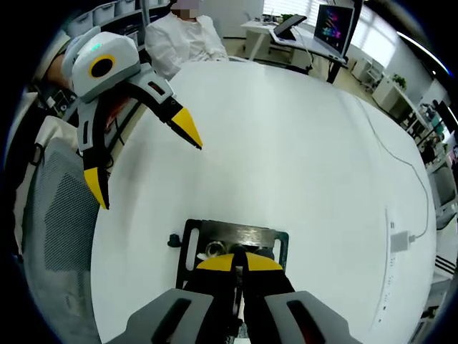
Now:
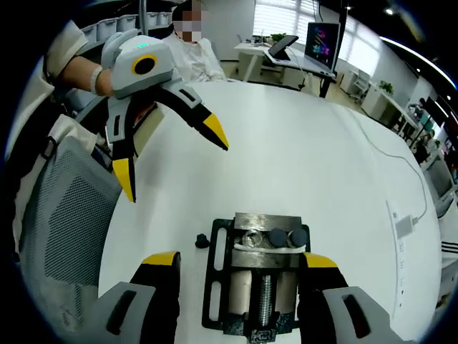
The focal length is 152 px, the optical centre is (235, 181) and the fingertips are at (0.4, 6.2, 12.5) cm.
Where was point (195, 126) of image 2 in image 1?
[166, 122]
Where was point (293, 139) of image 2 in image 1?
[291, 132]
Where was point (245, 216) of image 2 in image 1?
[212, 224]
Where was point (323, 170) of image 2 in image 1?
[318, 171]
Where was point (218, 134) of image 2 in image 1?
[189, 132]
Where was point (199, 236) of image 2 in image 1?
[172, 236]
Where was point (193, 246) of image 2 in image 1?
[166, 246]
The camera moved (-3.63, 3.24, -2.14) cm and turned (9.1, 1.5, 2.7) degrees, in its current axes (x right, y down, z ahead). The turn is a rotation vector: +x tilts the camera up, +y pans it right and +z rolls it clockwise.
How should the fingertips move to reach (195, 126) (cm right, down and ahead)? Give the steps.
Same point in image 1: (166, 122)
Lens distortion: too large to triangulate
Estimated depth ≈ 18.5 cm
Right of the camera ≈ -5.3 cm
Down from the camera ≈ -7.2 cm
From the fingertips = (right, down, depth) − fingertips = (-5.3, -7.2, 18.5) − (0.4, 6.2, 12.5) = (-5.7, -13.4, 6.0) cm
Between the fingers? no
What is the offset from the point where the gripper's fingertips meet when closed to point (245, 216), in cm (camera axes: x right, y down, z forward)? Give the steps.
Same point in image 1: (212, 224)
Lens distortion: small
With the camera's turn undone = (212, 224) rotated by (-9.1, -1.5, -2.7) degrees = (209, 253)
Shift in y = 253 − 216 = 37 px
Pixels from centre = 253 − 181 = 72 px
Depth = (focal length × move down − pixels from centre × move ahead) / shift = (152 × 3.24 − 72 × (-2.14)) / 37 = (492.48 − (-154.08)) / 37 = 646.56 / 37 = 17.5 cm
Right of the camera = (x − centre x) × depth / focal length = (245 − 235) × 17.5 / 152 = 1.2 cm
Down from the camera = (y − centre y) × depth / focal length = (216 − 181) × 17.5 / 152 = 4.0 cm
From the fingertips = (right, down, depth) − fingertips = (1.2, 4.0, 17.5) − (0.4, 6.2, 12.5) = (0.8, -2.2, 5.0) cm
Between the fingers? no
